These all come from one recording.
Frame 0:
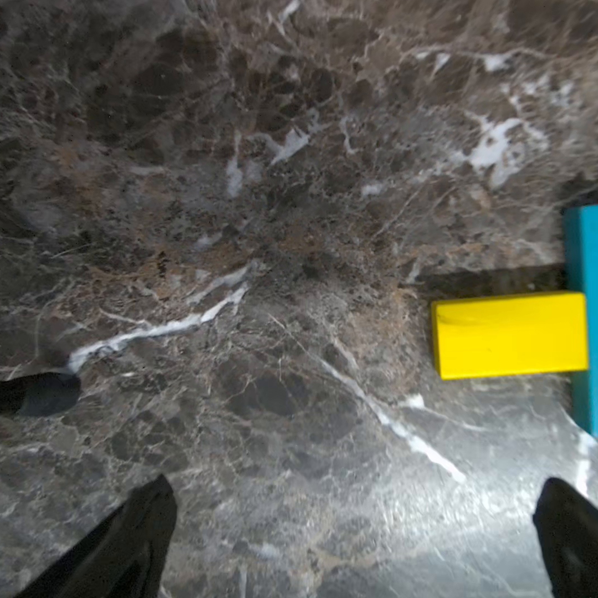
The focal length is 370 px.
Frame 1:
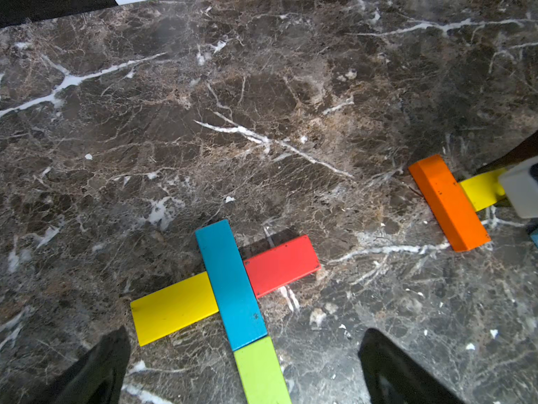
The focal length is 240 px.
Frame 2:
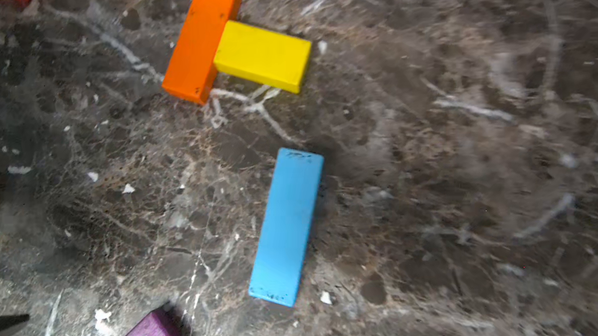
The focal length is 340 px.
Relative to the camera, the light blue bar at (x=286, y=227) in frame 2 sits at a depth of 205 millimeters.
